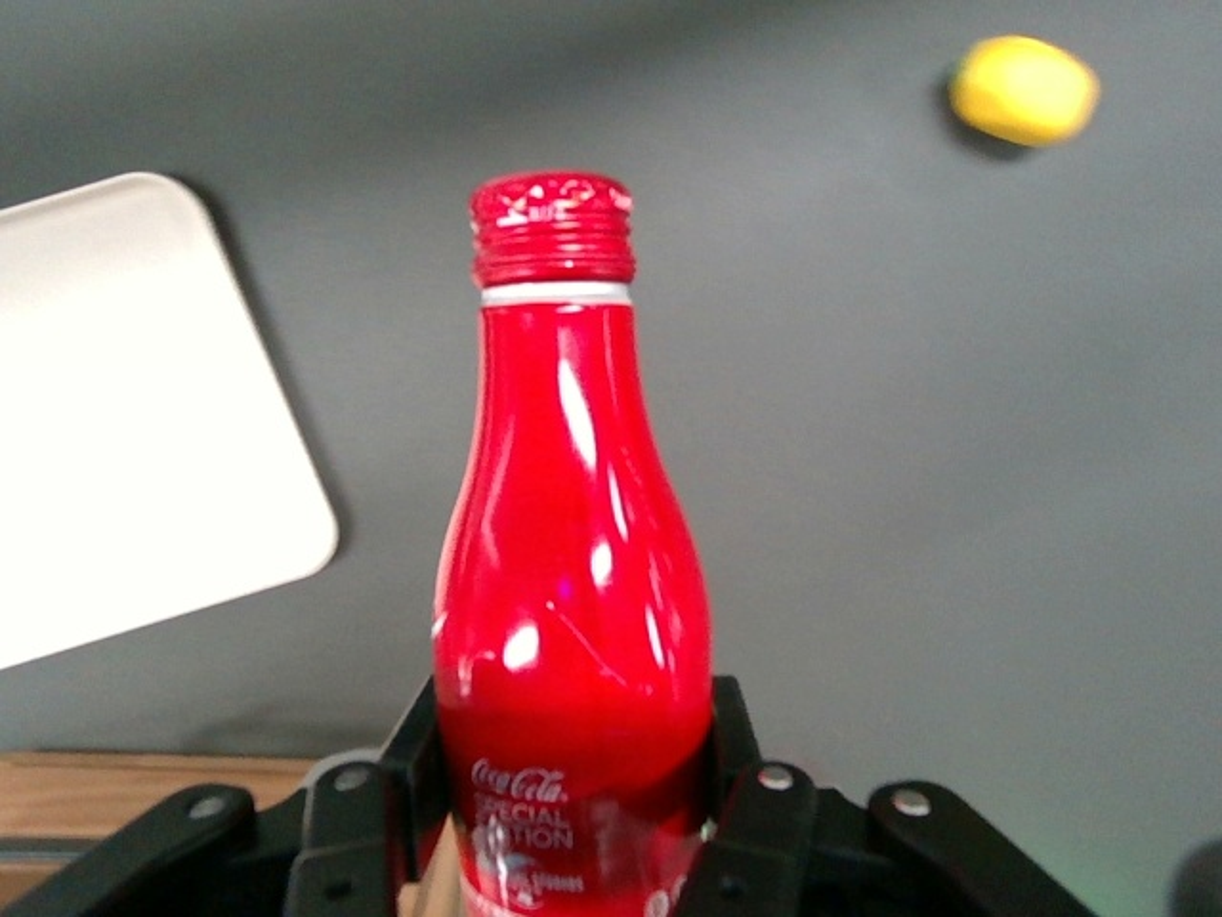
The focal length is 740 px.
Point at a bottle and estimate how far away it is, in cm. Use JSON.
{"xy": [569, 616], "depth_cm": 11.1}
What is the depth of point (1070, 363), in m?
0.51
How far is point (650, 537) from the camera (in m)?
0.12
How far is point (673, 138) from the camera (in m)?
0.46
